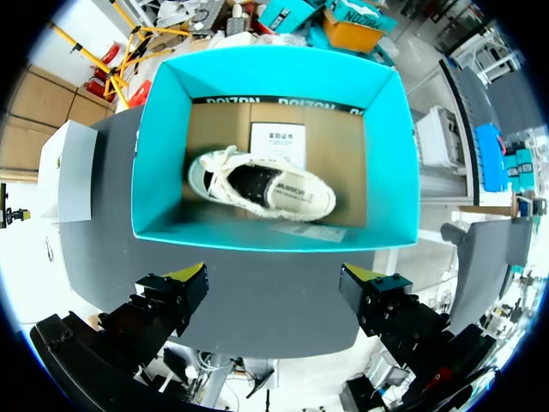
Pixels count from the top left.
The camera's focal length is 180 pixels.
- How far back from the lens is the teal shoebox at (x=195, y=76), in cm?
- approximately 24.7 cm
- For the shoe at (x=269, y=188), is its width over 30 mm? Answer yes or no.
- yes
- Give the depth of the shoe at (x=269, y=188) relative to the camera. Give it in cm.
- approximately 25.5 cm
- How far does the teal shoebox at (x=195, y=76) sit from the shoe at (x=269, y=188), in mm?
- approximately 251 mm
